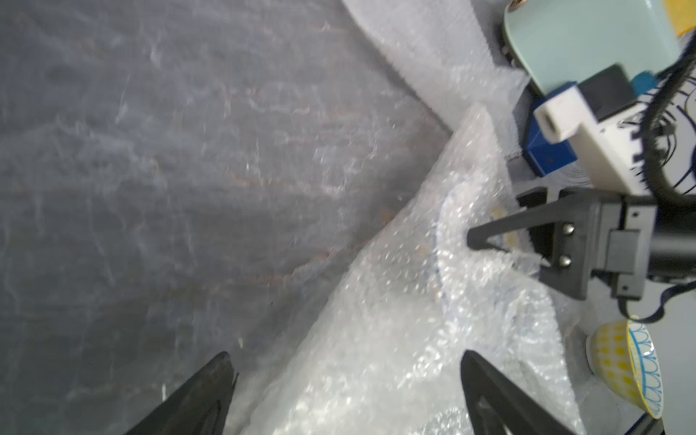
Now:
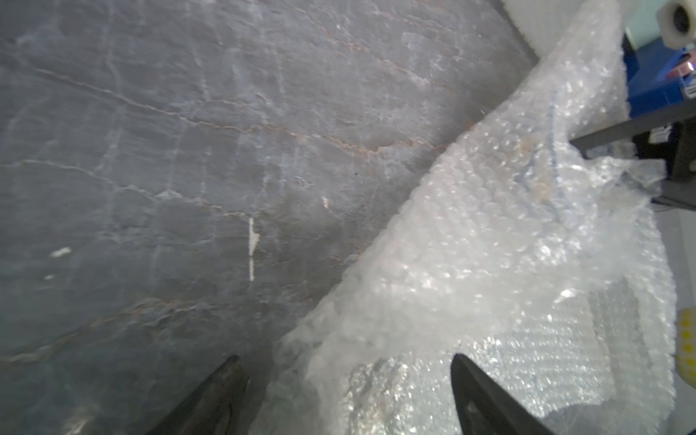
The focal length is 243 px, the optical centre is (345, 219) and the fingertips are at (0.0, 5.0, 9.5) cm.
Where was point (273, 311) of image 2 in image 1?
out of view
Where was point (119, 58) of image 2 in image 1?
[18, 277]
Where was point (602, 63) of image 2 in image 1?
[479, 171]
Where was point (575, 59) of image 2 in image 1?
[459, 167]
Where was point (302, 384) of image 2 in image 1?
out of view
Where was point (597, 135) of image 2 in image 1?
[490, 227]
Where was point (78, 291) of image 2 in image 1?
out of view
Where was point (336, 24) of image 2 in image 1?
[245, 165]
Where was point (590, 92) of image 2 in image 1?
[473, 196]
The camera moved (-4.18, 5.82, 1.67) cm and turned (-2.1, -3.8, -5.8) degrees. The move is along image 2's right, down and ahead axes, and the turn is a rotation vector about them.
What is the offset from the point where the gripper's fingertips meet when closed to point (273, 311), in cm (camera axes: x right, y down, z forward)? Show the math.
Match in image 1: out of view, so can't triangulate
Depth by eye ≈ 10.0 cm
Right of the camera ≈ -3.0 cm
Down from the camera ≈ 3.5 cm
Offset = (right, down, depth) - fingertips = (-3.0, 3.5, 10.0) - (0.0, 5.0, 9.5) = (-3.0, -1.5, 0.5) cm
Would closing now pinch that exact spot? maybe
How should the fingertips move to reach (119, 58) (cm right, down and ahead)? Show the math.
Match in image 1: (18, 277)
Lens distortion: small, but non-square pixels can throw off triangulation
Depth by eye ≈ 8.6 cm
Right of the camera ≈ -8.0 cm
Down from the camera ≈ -5.3 cm
Offset = (right, down, depth) - fingertips = (-8.0, -5.3, 8.6) - (0.0, 5.0, 9.5) = (-8.0, -10.3, -0.9) cm
Would closing now pinch that exact spot? no
